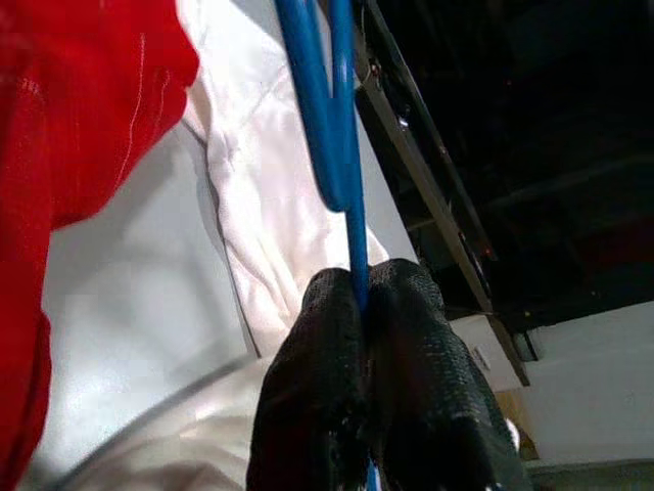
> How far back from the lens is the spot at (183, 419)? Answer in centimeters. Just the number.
13
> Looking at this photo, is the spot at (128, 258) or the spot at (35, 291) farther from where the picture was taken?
spot at (128, 258)
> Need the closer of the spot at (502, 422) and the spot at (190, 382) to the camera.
spot at (502, 422)
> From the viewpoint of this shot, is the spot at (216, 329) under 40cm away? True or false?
true
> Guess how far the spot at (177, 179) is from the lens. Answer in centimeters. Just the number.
19
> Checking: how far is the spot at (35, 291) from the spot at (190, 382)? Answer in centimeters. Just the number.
8
